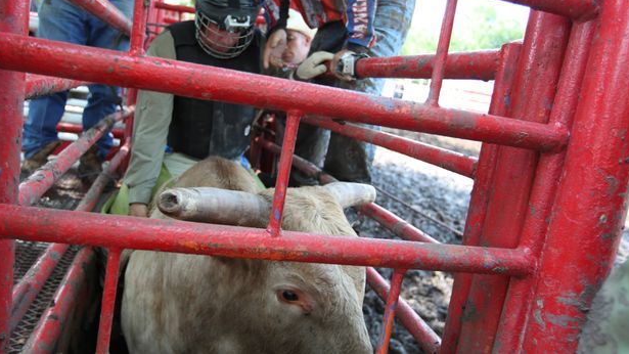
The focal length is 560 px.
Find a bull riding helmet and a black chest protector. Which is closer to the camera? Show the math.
Bull riding helmet: pixel (225, 9), depth ≈ 170.7 cm
Black chest protector: pixel (211, 116), depth ≈ 205.0 cm
Compare the depths: 170.7 < 205.0
Closer: bull riding helmet
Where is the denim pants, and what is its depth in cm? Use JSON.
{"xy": [386, 44], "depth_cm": 195.6}
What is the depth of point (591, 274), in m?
0.949
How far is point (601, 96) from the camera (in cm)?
92.9
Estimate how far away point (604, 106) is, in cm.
92.6
